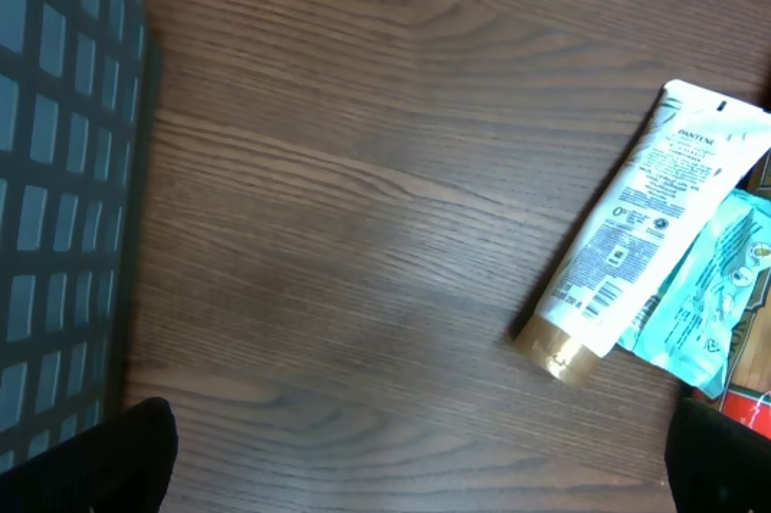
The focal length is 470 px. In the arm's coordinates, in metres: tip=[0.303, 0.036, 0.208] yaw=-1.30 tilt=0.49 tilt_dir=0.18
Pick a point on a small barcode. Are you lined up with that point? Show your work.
Small barcode: pixel (607, 292)
Where the gripper would land: (395, 320)
Gap right in the image ≈ 0.123 m
Gap up in the image ≈ 0.021 m
Image right, in the arm's axes = (cos(yaw), sin(yaw)) = (cos(-1.30), sin(-1.30)) = (0.267, -0.964)
Image up, in the arm's axes = (-sin(yaw), cos(yaw)) = (0.964, 0.267)
Move = gap right × image right + gap up × image up = 0.123 × (0.267, -0.964) + 0.021 × (0.964, 0.267) = (0.053, -0.113) m
Goal = tip + move = (0.303, 0.036) + (0.053, -0.113) = (0.356, -0.077) m
Length of the move = √(0.053² + (-0.113)²) = 0.125 m
Lined up (within 0.02 m)? 0.125 ≥ 0.02, so no
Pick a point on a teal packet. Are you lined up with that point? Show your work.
Teal packet: pixel (754, 234)
Where the gripper would land: (395, 320)
Gap right in the image ≈ 0.215 m
Gap up in the image ≈ 0.056 m
Image right, in the arm's axes = (cos(yaw), sin(yaw)) = (cos(-1.30), sin(-1.30)) = (0.267, -0.964)
Image up, in the arm's axes = (-sin(yaw), cos(yaw)) = (0.964, 0.267)
Move = gap right × image right + gap up × image up = 0.215 × (0.267, -0.964) + 0.056 × (0.964, 0.267) = (0.111, -0.192) m
Goal = tip + move = (0.303, 0.036) + (0.111, -0.192) = (0.414, -0.156) m
Length of the move = √(0.111² + (-0.192)²) = 0.222 m
Lined up (within 0.02 m)? 0.222 ≥ 0.02, so no
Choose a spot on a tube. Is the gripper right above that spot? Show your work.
Tube: pixel (709, 135)
Where the gripper would land: (395, 320)
Gap right in the image ≈ 0.193 m
Gap up in the image ≈ 0.118 m
Image right, in the arm's axes = (cos(yaw), sin(yaw)) = (cos(-1.30), sin(-1.30)) = (0.267, -0.964)
Image up, in the arm's axes = (-sin(yaw), cos(yaw)) = (0.964, 0.267)
Move = gap right × image right + gap up × image up = 0.193 × (0.267, -0.964) + 0.118 × (0.964, 0.267) = (0.165, -0.155) m
Goal = tip + move = (0.303, 0.036) + (0.165, -0.155) = (0.468, -0.119) m
Length of the move = √(0.165² + (-0.155)²) = 0.226 m
Lined up (within 0.02 m)? 0.226 ≥ 0.02, so no
